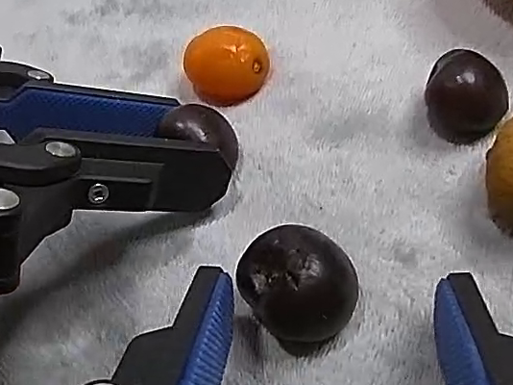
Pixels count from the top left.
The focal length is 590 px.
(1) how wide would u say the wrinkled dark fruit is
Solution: About 0.027 metres
